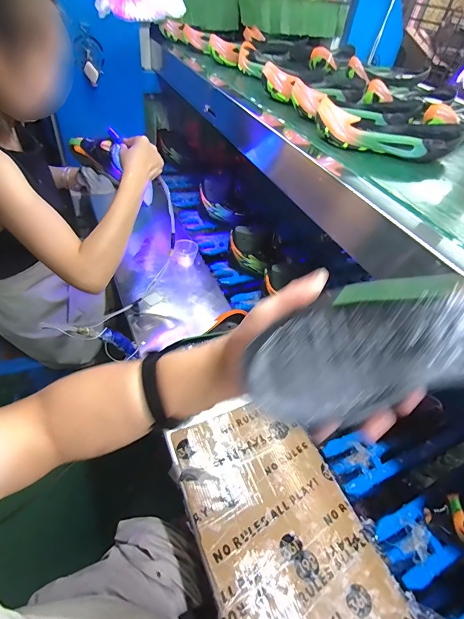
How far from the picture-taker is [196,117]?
50.98 inches

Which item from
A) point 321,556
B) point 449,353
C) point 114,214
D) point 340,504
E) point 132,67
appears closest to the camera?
point 449,353

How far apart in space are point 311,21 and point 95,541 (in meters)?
1.849

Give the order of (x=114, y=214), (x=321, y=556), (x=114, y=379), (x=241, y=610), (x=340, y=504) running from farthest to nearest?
(x=114, y=214) > (x=340, y=504) > (x=321, y=556) > (x=241, y=610) > (x=114, y=379)

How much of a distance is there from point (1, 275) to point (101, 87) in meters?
0.677

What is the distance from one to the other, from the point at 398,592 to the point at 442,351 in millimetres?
421

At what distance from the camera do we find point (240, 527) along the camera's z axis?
0.494 m

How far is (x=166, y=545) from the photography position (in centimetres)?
55.8

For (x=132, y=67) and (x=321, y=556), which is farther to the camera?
(x=132, y=67)

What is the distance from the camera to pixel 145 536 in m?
0.568

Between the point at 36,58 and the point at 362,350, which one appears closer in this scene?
the point at 362,350

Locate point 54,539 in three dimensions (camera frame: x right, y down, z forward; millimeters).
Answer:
(-451, 584, 847)

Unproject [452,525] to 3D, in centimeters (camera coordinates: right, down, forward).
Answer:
(33.3, 32.5, 50.2)

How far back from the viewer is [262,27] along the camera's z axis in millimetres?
1162

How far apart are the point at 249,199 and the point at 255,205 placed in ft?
0.083

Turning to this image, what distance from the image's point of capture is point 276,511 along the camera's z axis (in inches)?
20.20

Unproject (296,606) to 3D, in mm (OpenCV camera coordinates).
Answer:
(85, 392, 440)

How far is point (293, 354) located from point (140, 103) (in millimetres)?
1179

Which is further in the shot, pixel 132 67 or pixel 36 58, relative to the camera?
pixel 132 67

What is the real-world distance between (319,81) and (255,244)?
0.419m

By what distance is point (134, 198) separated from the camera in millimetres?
641

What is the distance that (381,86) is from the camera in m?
0.721

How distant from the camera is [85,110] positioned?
1063mm
